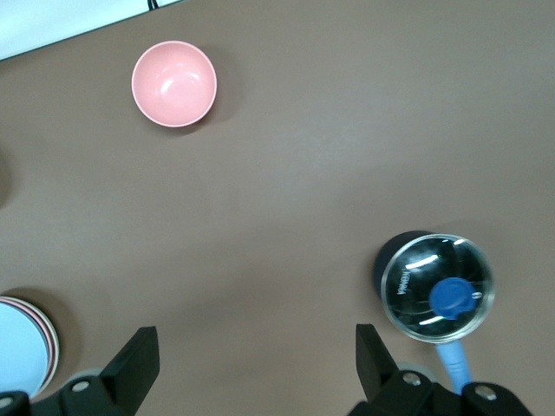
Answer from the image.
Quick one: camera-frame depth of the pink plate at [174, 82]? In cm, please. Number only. 57.1
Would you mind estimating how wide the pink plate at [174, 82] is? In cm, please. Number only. 13.5
